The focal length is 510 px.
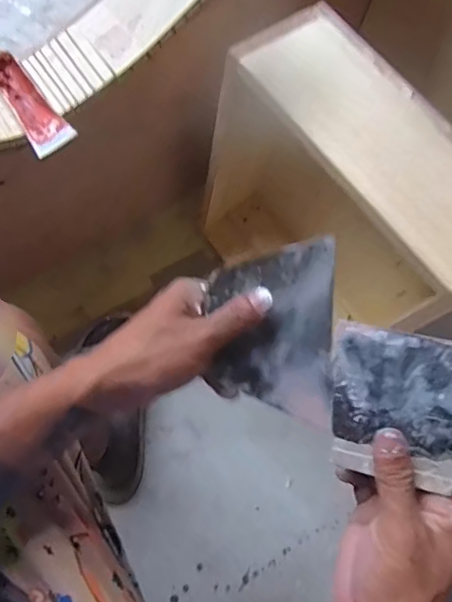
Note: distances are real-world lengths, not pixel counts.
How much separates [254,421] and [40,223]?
470 millimetres

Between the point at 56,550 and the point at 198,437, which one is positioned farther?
the point at 198,437

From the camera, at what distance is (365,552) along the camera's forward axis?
13.59 inches

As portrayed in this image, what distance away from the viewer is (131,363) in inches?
13.18

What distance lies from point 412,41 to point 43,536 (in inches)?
32.39

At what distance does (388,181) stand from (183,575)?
635 mm

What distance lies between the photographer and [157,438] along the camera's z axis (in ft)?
2.732

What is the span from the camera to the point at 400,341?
1.149ft

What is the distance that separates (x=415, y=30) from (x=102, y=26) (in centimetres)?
48.1

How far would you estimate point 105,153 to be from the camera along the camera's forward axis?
0.749 meters

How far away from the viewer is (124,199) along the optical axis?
842 millimetres

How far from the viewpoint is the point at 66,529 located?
1.265 ft

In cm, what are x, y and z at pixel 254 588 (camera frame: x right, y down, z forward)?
(4.0, 42.3, 79.1)

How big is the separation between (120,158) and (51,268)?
0.766 ft

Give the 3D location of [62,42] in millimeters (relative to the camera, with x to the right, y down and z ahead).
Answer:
(-208, -331, 612)

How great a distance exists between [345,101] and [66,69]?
0.350m

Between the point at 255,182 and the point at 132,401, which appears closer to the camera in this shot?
the point at 132,401

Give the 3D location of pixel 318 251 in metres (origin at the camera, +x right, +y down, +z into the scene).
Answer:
(0.071, -0.039, 0.392)

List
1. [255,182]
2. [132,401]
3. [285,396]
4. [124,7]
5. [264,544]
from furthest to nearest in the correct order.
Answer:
[255,182] > [264,544] > [124,7] > [285,396] > [132,401]

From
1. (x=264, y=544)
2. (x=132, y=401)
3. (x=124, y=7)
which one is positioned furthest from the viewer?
(x=264, y=544)

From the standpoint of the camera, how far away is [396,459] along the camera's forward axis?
339 millimetres

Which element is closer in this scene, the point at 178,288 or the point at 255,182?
the point at 178,288

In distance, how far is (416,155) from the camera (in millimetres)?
519
